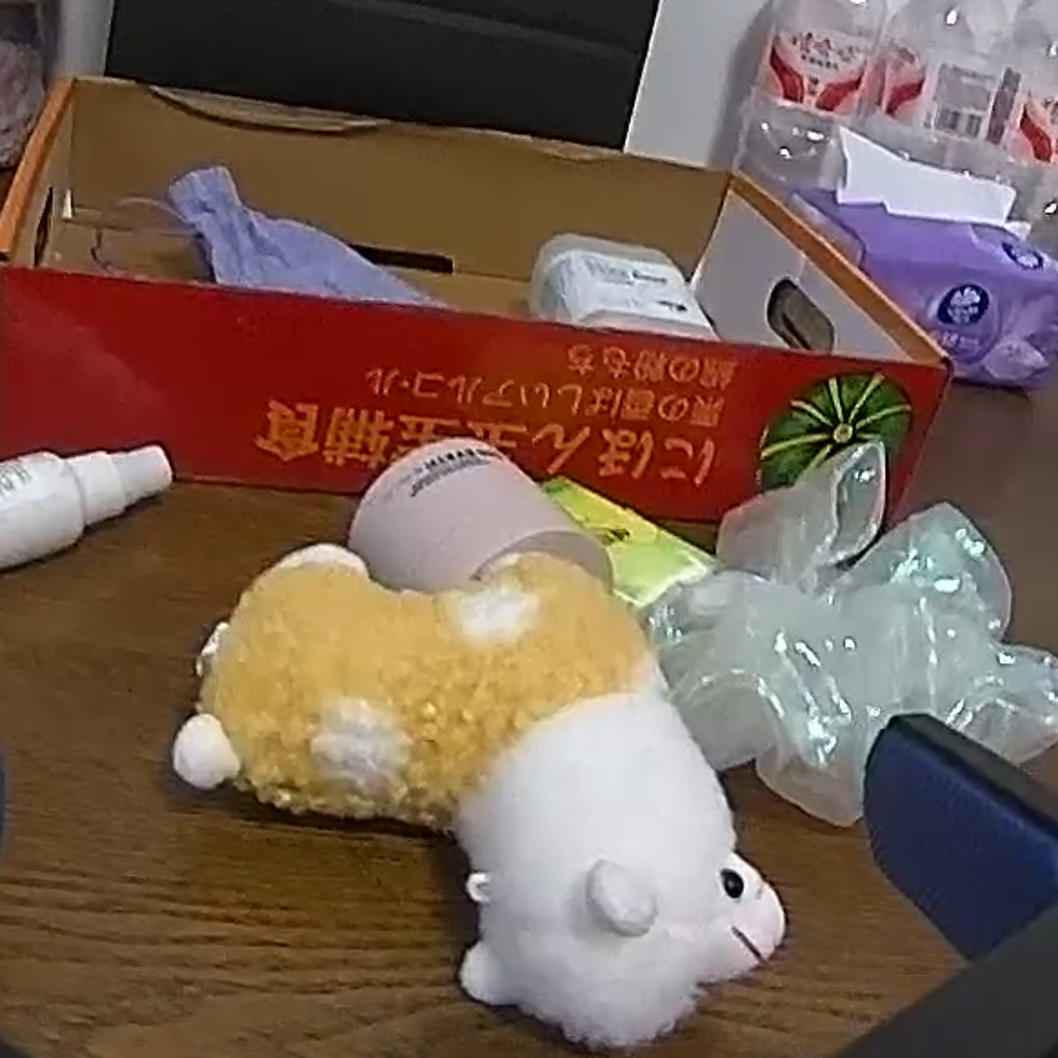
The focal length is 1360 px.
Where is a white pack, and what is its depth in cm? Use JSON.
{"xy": [615, 284], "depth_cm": 55.3}
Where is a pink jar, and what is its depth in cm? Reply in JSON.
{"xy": [451, 529], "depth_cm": 34.7}
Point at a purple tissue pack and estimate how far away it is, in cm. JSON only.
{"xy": [960, 284], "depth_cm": 64.1}
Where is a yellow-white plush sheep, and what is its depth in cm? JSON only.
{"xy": [488, 757], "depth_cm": 28.5}
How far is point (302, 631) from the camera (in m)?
0.293
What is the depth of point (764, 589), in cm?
34.0
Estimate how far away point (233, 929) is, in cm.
27.4
